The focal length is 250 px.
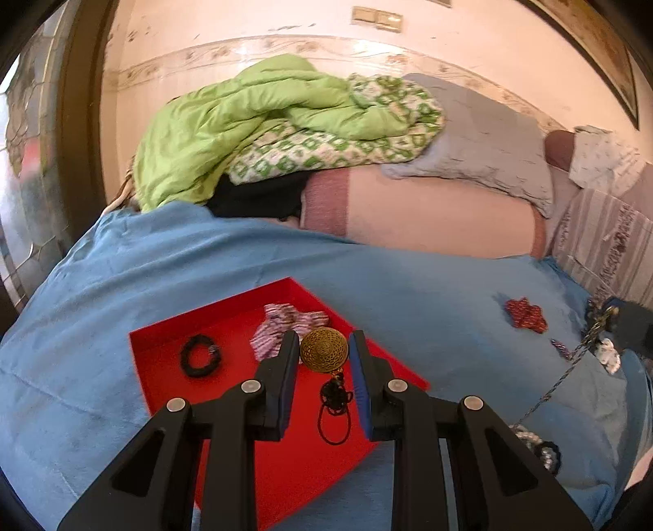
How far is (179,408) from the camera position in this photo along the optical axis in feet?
0.205

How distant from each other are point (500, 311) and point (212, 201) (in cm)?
68.5

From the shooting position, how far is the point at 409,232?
0.589 metres

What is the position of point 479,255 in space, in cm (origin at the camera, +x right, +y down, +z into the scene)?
(44.1, -5.1, 61.6)

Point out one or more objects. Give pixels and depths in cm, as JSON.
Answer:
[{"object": "red tray", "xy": [286, 462], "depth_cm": 17.1}, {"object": "round gold filigree pendant", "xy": [323, 350], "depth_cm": 11.6}, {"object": "grey pillow", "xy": [490, 135], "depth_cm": 54.0}, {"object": "green quilt", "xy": [261, 123], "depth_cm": 55.2}, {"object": "pink bolster", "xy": [429, 213], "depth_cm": 57.5}, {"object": "blue bedspread", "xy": [429, 294], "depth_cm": 42.0}]

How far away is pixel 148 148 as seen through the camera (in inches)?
18.99

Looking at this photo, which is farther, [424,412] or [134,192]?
[134,192]

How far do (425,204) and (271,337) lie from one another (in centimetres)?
49.9

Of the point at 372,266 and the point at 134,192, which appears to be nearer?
the point at 372,266

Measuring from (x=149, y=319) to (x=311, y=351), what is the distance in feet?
0.907

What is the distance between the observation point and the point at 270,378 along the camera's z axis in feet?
0.279

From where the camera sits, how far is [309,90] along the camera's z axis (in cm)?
48.4

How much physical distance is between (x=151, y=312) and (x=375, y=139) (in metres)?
0.585

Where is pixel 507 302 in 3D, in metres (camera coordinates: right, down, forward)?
(0.354, 0.056, 0.392)

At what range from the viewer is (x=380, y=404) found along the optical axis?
0.237 feet

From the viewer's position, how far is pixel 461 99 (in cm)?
53.3

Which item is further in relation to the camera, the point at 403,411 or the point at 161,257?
the point at 161,257

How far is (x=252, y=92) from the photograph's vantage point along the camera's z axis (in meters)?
0.470
